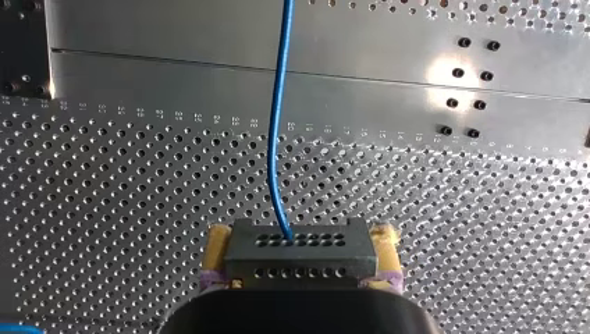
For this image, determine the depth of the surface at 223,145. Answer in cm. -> The depth is 45.5 centimeters.
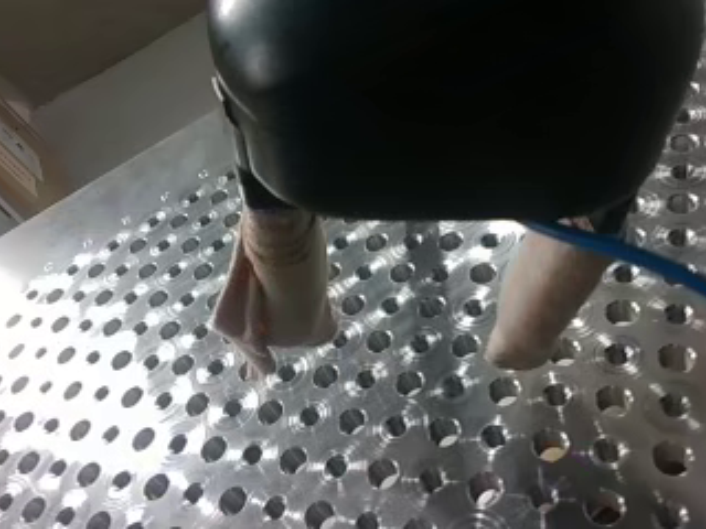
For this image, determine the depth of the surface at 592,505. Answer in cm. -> The depth is 15.3 centimeters.
